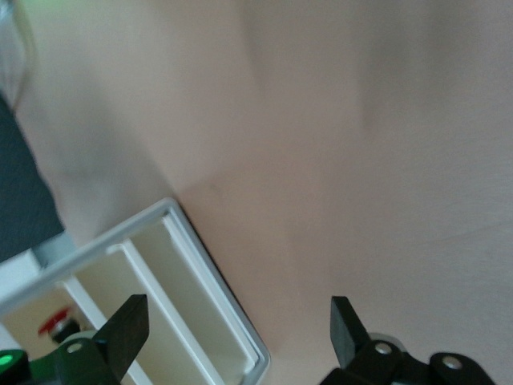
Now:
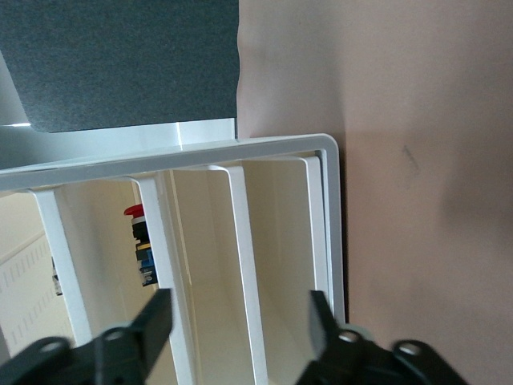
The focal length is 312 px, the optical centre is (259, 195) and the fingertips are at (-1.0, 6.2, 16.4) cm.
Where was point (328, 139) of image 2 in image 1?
[169, 199]
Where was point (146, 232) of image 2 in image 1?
[77, 322]
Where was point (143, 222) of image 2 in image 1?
[67, 323]
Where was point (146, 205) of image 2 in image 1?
[78, 296]
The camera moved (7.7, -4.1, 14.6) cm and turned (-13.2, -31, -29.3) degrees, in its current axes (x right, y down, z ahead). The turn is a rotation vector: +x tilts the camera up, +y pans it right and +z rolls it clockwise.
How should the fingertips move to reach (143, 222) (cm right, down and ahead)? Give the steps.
In image 1: (67, 323)
Lens distortion: small
Without the rotation = (67, 323) rotated by (13.2, 31, 29.3) degrees = (240, 183)
Parallax in x = 240 - 143 = 97 px
Pixels from centre = 240 - 259 = -19 px
Depth = (focal length * move right - pixels from centre * move ahead) / parallax = (312 * 7.7 - (-19) * 14.6) / 97 = (2402.4 - (-277.4)) / 97 = 2679.8 / 97 = 27.6 cm
Right of the camera = (x - centre x) * depth / focal length = (143 - 259) * 27.6 / 312 = -10.3 cm
Down from the camera = (y - centre y) * depth / focal length = (222 - 195) * 27.6 / 312 = 2.4 cm
From the fingertips = (right, down, depth) - fingertips = (-10.3, 2.4, 27.6) - (-1.0, 6.2, 16.4) = (-9.3, -3.8, 11.2) cm
Between the fingers? no
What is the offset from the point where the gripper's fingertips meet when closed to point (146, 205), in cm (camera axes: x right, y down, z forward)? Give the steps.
In image 1: (78, 296)
Lens distortion: small
Without the rotation = (78, 296) rotated by (13.2, 31, 29.3) degrees = (255, 168)
Parallax in x = 255 - 146 = 109 px
Pixels from centre = 255 - 259 = -4 px
Depth = (focal length * move right - pixels from centre * move ahead) / parallax = (312 * 7.7 - (-4) * 14.6) / 109 = (2402.4 - (-58.4)) / 109 = 2460.8 / 109 = 22.6 cm
Right of the camera = (x - centre x) * depth / focal length = (146 - 259) * 22.6 / 312 = -8.2 cm
Down from the camera = (y - centre y) * depth / focal length = (205 - 195) * 22.6 / 312 = 0.7 cm
From the fingertips = (right, down, depth) - fingertips = (-8.2, 0.7, 22.6) - (-1.0, 6.2, 16.4) = (-7.2, -5.5, 6.2) cm
Between the fingers? no
